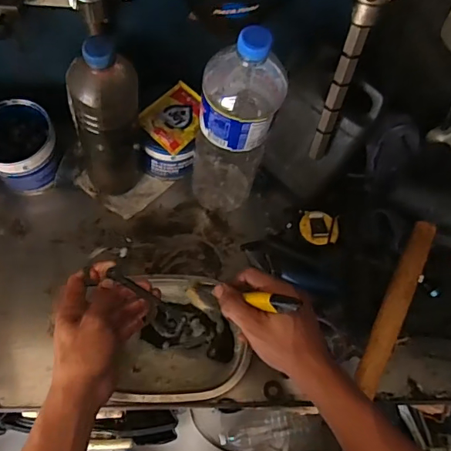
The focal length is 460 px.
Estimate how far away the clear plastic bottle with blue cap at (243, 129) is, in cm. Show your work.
Opposite edges: (250, 25), (231, 211)
Actual span ≈ 22.8 cm
Apparent span = √((250 − 231)² + (211 − 25)²) = 187 px
Depth = focal length × actual span / apparent span = 460 × 22.8 / 187 = 56.1 cm
